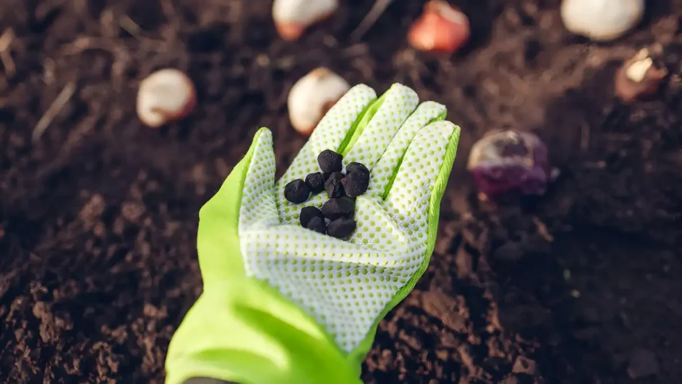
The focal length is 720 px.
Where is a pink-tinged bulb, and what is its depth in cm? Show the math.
Pixel: (509, 164)
Edge pixels: (469, 163), (549, 166)
Size in pixels = sqrt((549 - 469)^2 + (166 - 163)^2) = 80 px
Actual size: about 5.7 cm
Depth = focal length * actual size / size in pixels = 720 * 5.7 / 80 = 51.3 cm
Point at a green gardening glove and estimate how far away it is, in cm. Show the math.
Pixel: (307, 271)
Edge pixels: (180, 383), (435, 105)
Size in pixels = sqrt((435 - 180)^2 + (383 - 105)^2) = 377 px
Actual size: about 20.4 cm
Depth = focal length * actual size / size in pixels = 720 * 20.4 / 377 = 39.0 cm
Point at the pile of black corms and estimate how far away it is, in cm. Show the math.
Pixel: (336, 193)
Edge pixels: (316, 231), (342, 156)
Size in pixels = sqrt((342 - 316)^2 + (231 - 156)^2) = 79 px
Actual size: about 4.5 cm
Depth = focal length * actual size / size in pixels = 720 * 4.5 / 79 = 41.0 cm
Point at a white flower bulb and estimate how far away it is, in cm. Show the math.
Pixel: (314, 98)
Edge pixels: (292, 125), (335, 73)
Size in pixels = sqrt((335 - 292)^2 + (125 - 73)^2) = 67 px
Actual size: about 5.0 cm
Depth = focal length * actual size / size in pixels = 720 * 5.0 / 67 = 53.7 cm
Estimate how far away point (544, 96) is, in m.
0.56
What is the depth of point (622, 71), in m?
0.54
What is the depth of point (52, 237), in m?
0.53
